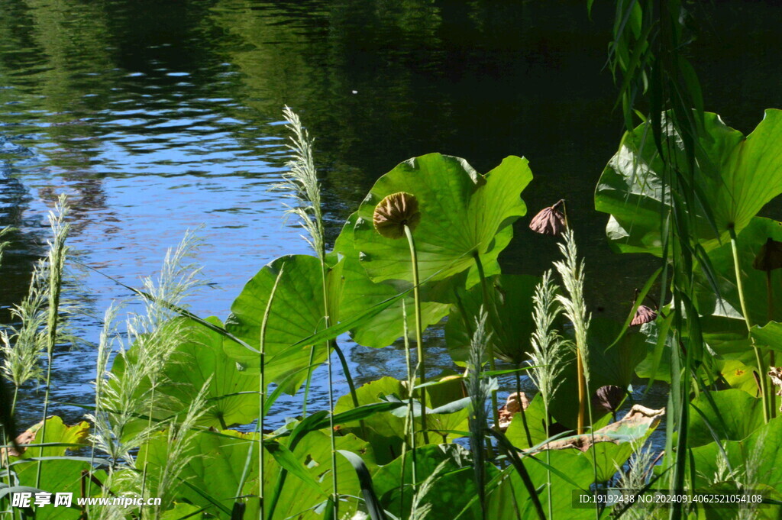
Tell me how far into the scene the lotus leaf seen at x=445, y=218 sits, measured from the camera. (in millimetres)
Around 2552 mm

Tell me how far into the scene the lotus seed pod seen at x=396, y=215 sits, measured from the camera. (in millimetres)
Around 2404 mm

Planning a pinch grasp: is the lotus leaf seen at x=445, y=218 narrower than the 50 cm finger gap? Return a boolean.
True

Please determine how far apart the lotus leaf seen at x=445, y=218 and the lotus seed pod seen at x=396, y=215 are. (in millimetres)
Around 174 mm

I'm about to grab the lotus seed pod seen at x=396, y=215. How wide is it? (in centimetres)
Around 8.9 cm

